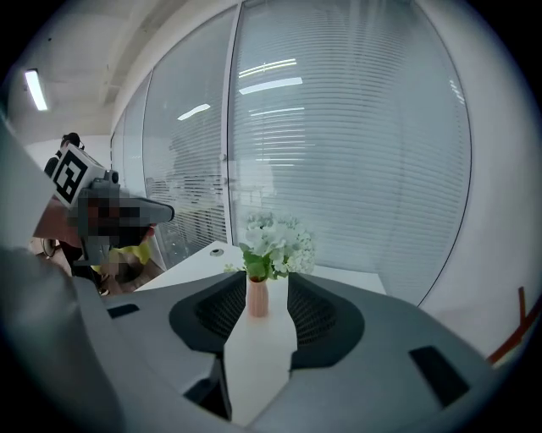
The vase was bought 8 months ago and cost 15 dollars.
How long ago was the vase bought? The vase was bought 8 months ago.
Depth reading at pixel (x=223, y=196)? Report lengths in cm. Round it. 59
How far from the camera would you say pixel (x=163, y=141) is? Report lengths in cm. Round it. 71
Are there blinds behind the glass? Yes, there are blinds behind the glass panels.
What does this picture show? A gripper's jaws are around a pink vase of white flowers on a white table, with large glass panels and blinds behind it and another gripper-like device with a black-and-white marker on the left.
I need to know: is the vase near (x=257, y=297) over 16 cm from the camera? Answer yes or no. Yes
